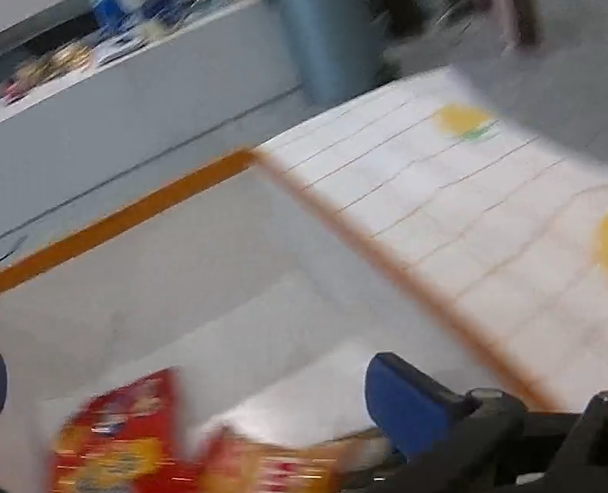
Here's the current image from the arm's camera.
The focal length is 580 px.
camera depth of the red snack pack at <120, 448> ... 29.3 cm
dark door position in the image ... No dark door in view
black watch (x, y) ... Black watch not visible
